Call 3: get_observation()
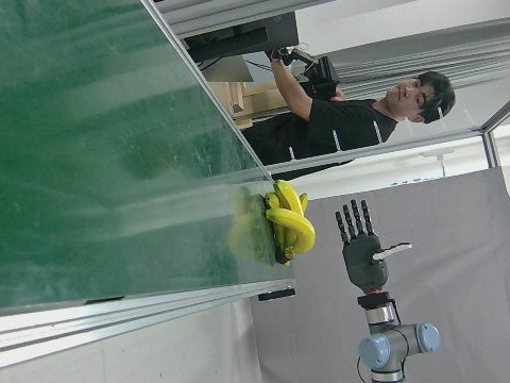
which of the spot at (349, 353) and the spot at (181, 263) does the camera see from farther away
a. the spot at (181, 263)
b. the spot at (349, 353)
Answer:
b.
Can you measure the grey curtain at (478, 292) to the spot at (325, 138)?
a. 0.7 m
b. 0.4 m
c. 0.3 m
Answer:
a.
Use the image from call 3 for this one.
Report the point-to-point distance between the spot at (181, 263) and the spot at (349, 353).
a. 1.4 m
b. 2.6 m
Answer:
a.
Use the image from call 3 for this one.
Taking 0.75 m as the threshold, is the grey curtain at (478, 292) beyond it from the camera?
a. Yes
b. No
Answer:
a.
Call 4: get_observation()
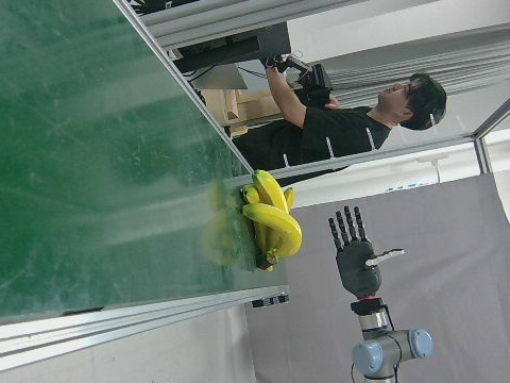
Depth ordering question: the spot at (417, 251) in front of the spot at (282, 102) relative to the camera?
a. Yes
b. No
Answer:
a.
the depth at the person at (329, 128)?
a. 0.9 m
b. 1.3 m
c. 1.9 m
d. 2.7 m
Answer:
c.
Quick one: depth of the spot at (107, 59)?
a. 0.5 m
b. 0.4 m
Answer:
b.
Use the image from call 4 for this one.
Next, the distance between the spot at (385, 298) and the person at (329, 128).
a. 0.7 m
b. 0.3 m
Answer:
a.
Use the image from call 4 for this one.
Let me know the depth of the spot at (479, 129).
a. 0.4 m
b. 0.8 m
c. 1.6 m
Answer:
c.
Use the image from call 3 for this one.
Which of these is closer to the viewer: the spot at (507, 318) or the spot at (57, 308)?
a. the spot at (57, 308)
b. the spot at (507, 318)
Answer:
a.
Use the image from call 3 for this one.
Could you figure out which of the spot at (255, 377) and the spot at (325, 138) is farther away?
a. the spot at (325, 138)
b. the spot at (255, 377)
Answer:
a.
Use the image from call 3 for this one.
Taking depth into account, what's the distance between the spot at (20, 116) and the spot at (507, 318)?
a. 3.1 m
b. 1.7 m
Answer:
b.
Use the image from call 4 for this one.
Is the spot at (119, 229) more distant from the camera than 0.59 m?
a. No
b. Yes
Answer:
a.
